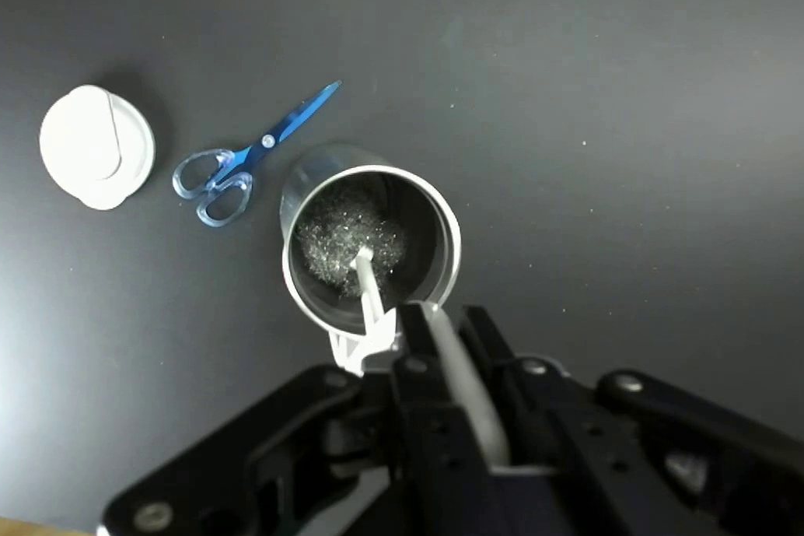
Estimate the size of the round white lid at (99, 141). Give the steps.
Real span: about 8.7 cm
Edges: (58, 184), (133, 108)
Span in pixels = sqrt((133 - 58)^2 + (184 - 108)^2) = 107 px
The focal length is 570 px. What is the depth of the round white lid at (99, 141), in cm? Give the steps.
Depth = focal length * real span / span in pixels = 570 * 8.7 / 107 = 46.3 cm
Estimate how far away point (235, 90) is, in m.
0.464
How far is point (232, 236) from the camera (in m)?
0.495
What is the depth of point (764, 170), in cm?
51.6
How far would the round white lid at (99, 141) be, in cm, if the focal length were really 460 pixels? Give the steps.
Depth = focal length * real span / span in pixels = 460 * 8.7 / 107 = 37.4 cm
